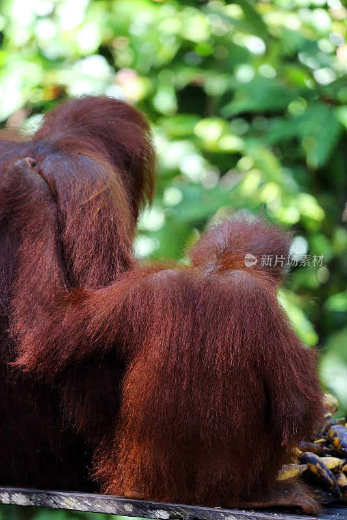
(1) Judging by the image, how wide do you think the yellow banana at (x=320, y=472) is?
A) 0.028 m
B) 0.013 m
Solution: A
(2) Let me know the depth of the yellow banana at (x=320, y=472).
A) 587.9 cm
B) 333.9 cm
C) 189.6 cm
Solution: C
